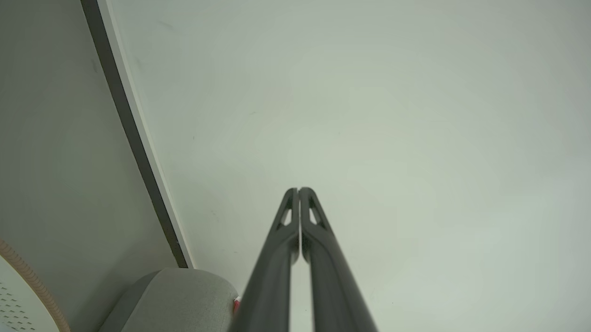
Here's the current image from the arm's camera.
So how far away from us is the spot at (451, 236) in this picture?
A) 805 mm
B) 1475 mm
A
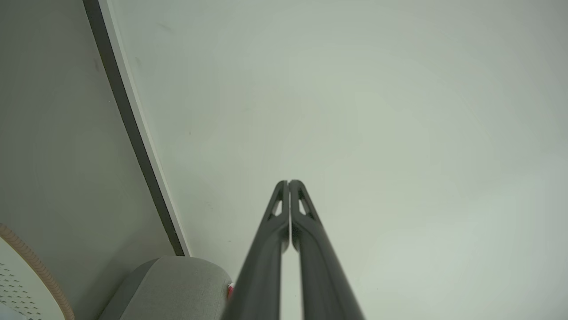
So how far away from us is the spot at (171, 158) in this picture?
A) 707 mm
B) 1540 mm
A
